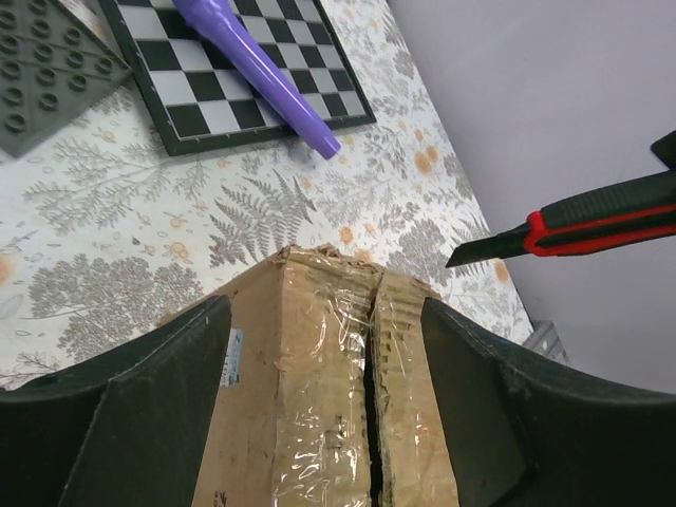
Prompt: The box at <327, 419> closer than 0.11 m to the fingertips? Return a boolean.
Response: True

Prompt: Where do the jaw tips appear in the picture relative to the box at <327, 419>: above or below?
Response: Above

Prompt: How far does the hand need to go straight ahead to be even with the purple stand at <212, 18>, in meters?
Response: 0.363 m

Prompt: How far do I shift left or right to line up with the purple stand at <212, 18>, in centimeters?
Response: 11.8 cm left

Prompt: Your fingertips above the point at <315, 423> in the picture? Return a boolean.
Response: True

